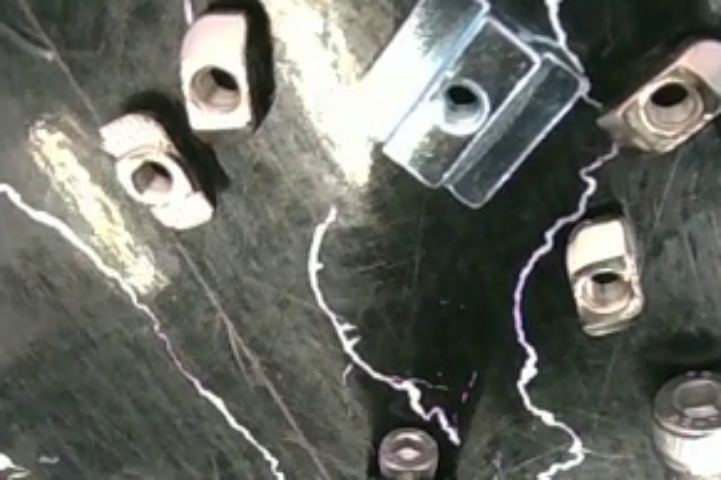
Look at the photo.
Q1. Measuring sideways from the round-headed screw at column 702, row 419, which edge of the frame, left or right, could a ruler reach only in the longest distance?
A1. left

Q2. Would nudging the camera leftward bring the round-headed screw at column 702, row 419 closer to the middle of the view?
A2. no

